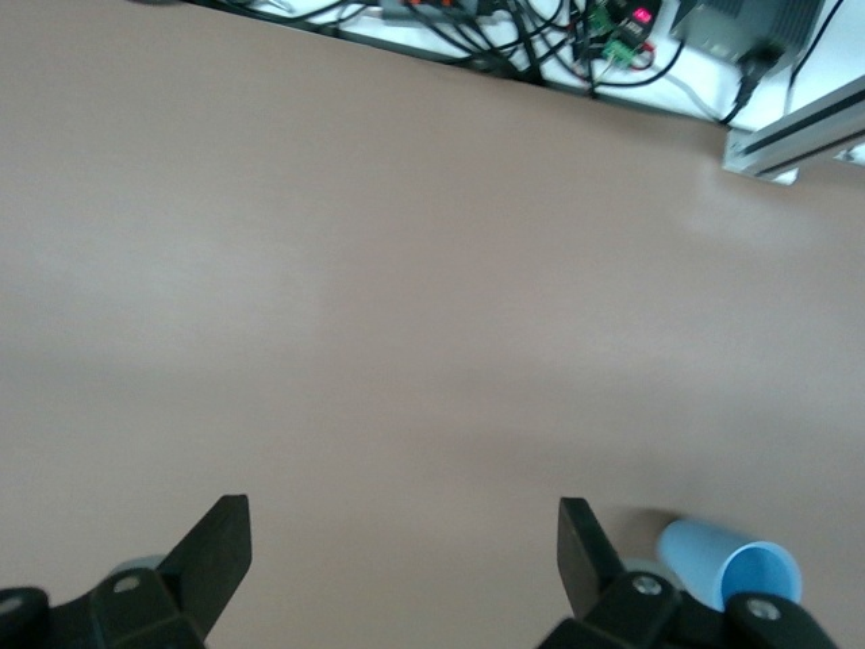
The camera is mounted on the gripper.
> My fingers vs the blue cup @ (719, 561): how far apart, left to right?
252 mm to the right, more or less.
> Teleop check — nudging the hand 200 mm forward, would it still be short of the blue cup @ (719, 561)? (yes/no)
yes
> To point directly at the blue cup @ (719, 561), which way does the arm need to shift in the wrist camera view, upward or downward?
It's down.
